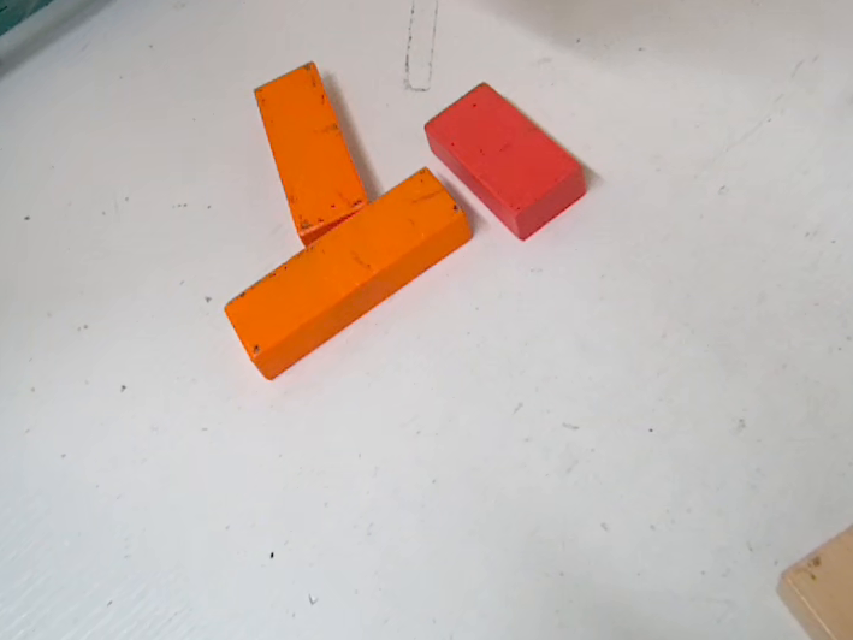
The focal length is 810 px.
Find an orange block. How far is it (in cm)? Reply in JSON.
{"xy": [300, 304], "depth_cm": 28.3}
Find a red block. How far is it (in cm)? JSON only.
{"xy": [516, 170], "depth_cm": 28.8}
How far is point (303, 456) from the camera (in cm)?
26.9
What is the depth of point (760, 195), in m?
0.27
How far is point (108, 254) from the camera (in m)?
0.34
